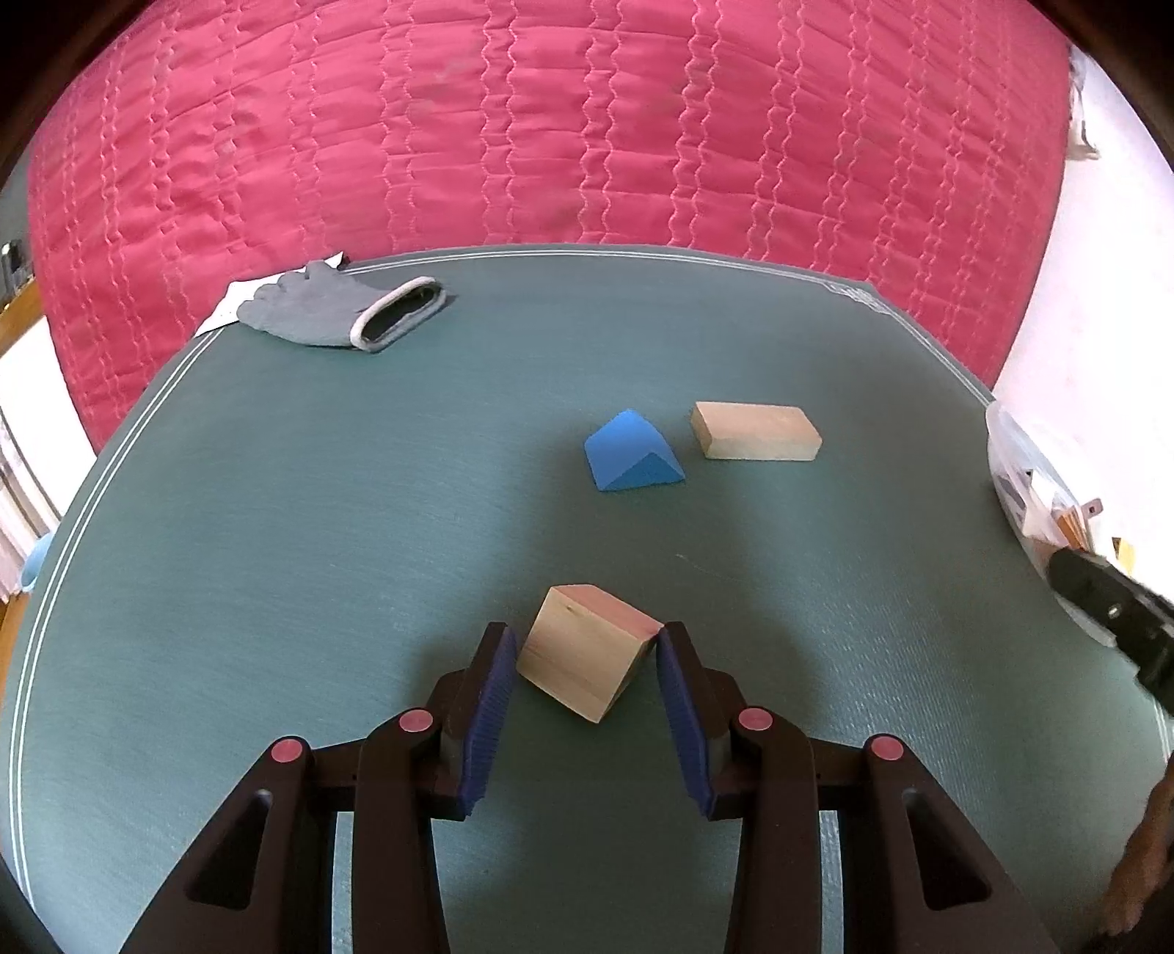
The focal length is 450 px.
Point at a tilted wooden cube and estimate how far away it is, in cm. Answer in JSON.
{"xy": [588, 650], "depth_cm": 11.5}
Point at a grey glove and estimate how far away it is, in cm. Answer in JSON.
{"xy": [345, 311], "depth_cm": 25.5}
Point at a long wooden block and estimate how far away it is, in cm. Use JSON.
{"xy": [756, 432], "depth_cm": 19.5}
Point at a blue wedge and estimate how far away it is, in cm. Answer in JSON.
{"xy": [633, 461], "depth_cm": 17.5}
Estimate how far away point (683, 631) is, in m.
0.112
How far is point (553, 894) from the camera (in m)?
0.088
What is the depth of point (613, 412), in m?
0.220
